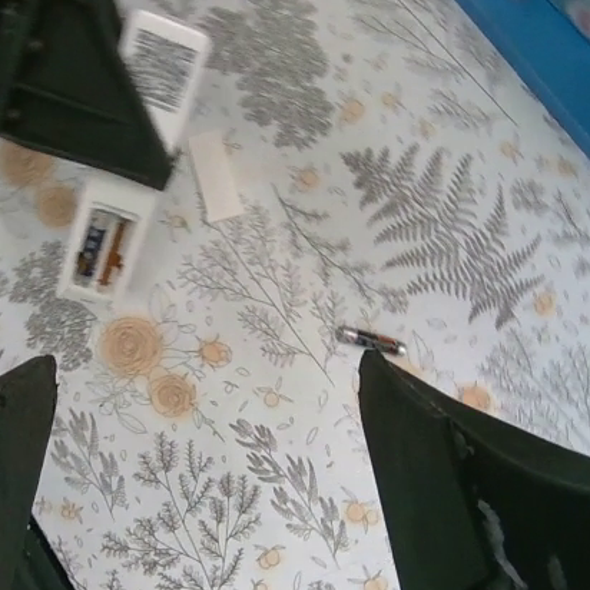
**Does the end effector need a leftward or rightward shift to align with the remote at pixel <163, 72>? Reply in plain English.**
In the photo, the remote at pixel <163, 72> is found to the left of the gripper.

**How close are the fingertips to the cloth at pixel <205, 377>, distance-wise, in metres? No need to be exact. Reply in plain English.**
Distance from the claw tips to the cloth at pixel <205, 377> is estimated at 0.22 metres.

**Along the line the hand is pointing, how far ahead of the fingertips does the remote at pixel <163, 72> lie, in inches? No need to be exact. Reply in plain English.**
Along the gripper's pointing direction, the remote at pixel <163, 72> lies ahead of the fingertips by 6 inches.

